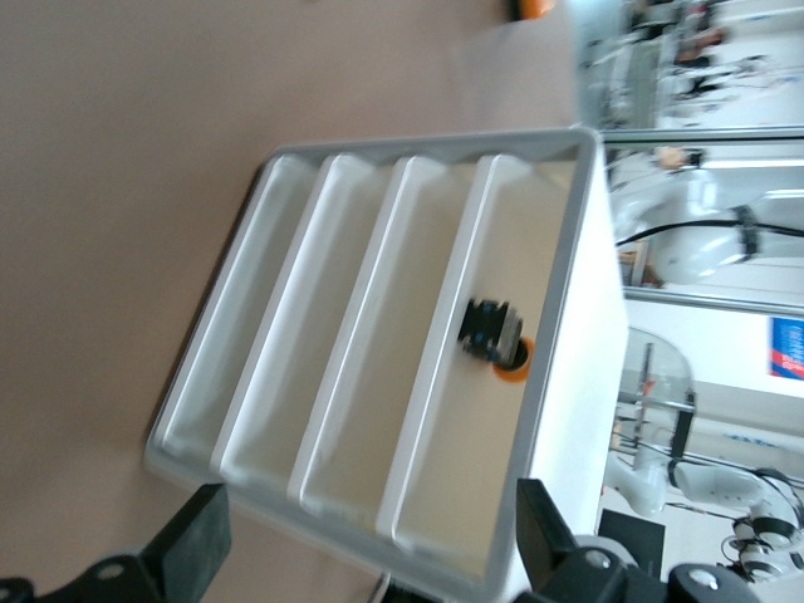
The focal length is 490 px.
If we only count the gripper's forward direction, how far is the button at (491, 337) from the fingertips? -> About 0.15 meters.
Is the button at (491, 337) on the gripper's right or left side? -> Right.
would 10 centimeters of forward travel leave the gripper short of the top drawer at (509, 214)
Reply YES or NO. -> YES.
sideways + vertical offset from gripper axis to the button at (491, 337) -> Right by 0.07 meters / up by 0.03 meters.
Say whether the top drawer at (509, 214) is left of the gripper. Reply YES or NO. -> NO.
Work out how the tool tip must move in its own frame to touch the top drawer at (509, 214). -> Right by 0.08 meters / up by 0.11 meters / forward by 0.19 meters.
